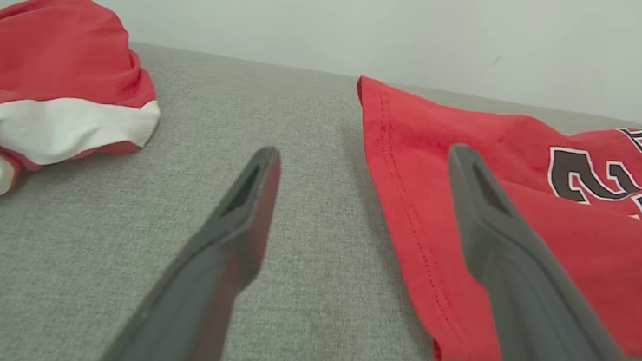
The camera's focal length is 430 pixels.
- point (526,30) z-depth: 21 inches.
- point (454,19) rearward offset from point (116,158): 11 inches.
- shallower of point (216,66) and point (265,171): Point (265,171).
